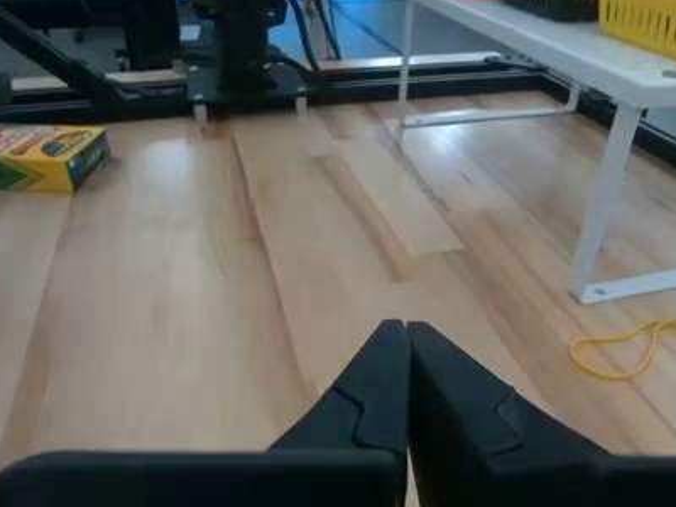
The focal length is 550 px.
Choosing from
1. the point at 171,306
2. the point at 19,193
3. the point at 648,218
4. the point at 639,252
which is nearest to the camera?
the point at 171,306

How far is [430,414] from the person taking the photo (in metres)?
0.078

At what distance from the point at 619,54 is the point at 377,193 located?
0.679 ft

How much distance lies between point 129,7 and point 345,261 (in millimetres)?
800

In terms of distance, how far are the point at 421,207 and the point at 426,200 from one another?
0.045ft

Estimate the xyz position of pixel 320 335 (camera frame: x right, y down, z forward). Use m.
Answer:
(-0.010, 0.046, 0.309)

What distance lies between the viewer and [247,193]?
0.448 m

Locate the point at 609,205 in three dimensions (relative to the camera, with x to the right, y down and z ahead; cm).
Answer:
(14.9, -2.6, 29.4)

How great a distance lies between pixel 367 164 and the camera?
1.627ft

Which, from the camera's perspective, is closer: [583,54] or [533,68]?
[583,54]

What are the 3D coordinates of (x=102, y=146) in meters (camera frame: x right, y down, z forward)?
(-0.206, -0.094, 0.487)

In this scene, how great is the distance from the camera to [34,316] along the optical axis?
0.323m

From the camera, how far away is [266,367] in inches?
11.38

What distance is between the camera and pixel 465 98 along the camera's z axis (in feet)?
2.134

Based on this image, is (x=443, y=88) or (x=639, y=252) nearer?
(x=639, y=252)

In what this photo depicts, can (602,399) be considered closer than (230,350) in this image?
Yes

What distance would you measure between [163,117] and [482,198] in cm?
35.1

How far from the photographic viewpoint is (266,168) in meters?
0.488

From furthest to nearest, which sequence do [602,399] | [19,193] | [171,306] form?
[19,193] > [171,306] > [602,399]

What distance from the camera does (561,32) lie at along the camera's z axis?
33.7 centimetres

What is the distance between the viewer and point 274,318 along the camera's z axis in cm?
32.1

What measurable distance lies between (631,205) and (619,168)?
178 millimetres

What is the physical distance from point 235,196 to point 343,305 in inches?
6.29
